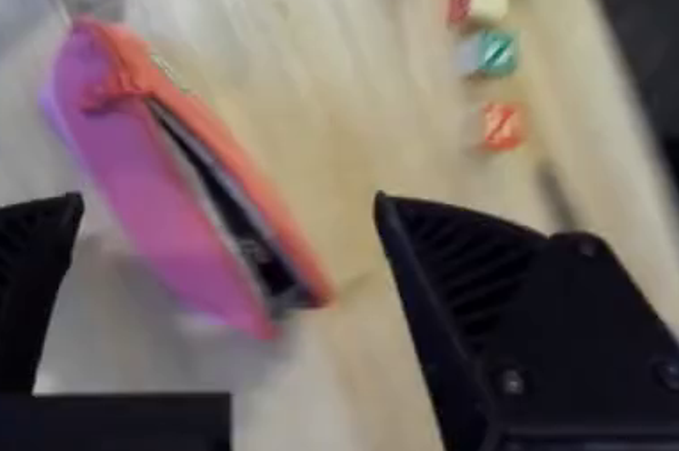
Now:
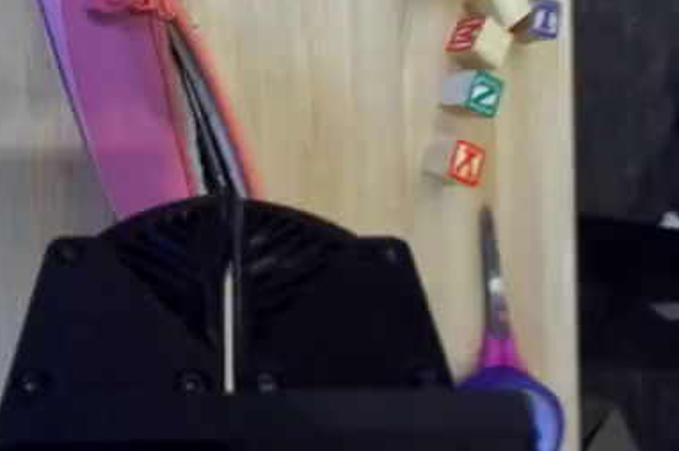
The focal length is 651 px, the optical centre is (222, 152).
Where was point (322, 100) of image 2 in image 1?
[337, 113]
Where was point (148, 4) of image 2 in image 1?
[123, 88]
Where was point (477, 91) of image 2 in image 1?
[489, 52]
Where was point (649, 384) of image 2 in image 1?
out of view
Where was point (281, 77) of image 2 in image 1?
[290, 106]
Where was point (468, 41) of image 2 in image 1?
[464, 7]
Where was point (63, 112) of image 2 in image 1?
[98, 205]
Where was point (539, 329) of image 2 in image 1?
[654, 267]
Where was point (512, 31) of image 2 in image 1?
out of view
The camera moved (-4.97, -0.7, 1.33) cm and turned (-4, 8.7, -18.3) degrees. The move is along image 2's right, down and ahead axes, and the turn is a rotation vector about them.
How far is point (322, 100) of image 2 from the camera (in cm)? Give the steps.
Same point in image 1: (337, 113)
Lens distortion: small
Corrected for the turn = (337, 113) rotated by (4, -8.7, 18.3) degrees = (252, 91)
Disparity in x = 252 - 322 = -70 px
Pixels from centre = 252 - 222 = 30 px
Depth = (focal length * move right - pixels from centre * move ahead) / disparity = (651 * (-4.97) - 30 * 1.33) / (-70) = (-3235.47 - 39.9) / (-70) = -3275.37 / (-70) = 46.8 cm
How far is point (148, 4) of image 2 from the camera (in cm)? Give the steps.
Same point in image 1: (123, 88)
Lens distortion: small
Corrected for the turn = (123, 88) rotated by (4, -8.7, 18.3) degrees = (53, -6)
Disparity in x = 53 - 148 = -95 px
Pixels from centre = 53 - 222 = -169 px
Depth = (focal length * move right - pixels from centre * move ahead) / disparity = (651 * (-4.97) - (-169) * 1.33) / (-95) = (-3235.47 - (-224.77)) / (-95) = -3010.7 / (-95) = 31.7 cm
